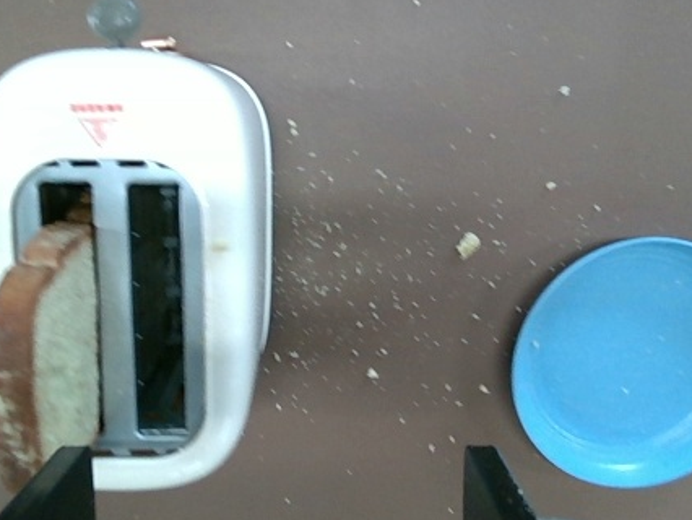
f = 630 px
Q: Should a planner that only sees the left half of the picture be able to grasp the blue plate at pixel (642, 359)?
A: no
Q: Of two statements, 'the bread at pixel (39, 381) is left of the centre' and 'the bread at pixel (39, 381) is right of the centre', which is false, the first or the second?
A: the second
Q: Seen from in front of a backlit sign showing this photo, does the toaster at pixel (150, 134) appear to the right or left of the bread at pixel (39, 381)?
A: right
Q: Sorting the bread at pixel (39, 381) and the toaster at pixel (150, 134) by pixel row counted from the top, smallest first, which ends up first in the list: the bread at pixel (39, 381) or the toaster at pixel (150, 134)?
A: the toaster
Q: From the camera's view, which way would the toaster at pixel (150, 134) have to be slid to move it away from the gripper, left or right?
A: left
